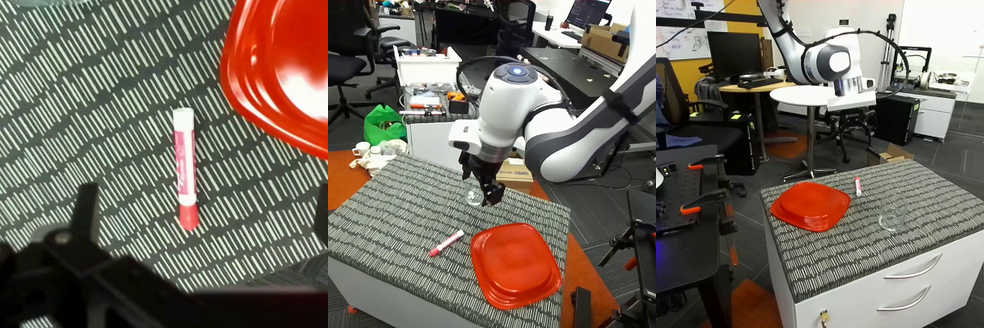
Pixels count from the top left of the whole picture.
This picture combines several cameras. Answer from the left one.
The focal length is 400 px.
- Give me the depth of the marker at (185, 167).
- 373 mm.
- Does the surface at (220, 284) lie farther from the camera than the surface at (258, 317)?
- Yes.
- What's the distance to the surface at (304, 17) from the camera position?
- 322 mm.
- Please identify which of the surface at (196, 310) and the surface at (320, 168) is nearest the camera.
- The surface at (196, 310).
